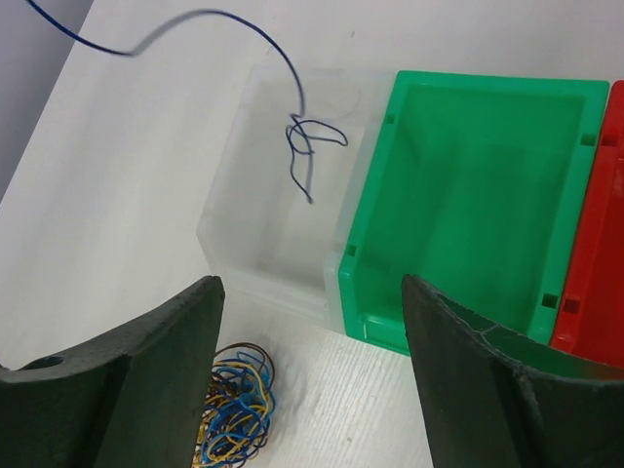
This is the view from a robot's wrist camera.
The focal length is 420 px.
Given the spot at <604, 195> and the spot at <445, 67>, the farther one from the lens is the spot at <445, 67>.
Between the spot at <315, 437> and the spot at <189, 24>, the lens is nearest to the spot at <315, 437>.
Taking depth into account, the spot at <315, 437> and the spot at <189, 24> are forty-six centimetres apart.
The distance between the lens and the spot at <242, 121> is thirty-three centimetres.
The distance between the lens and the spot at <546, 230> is twenty-nine centimetres.
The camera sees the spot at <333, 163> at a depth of thirty-seven centimetres.
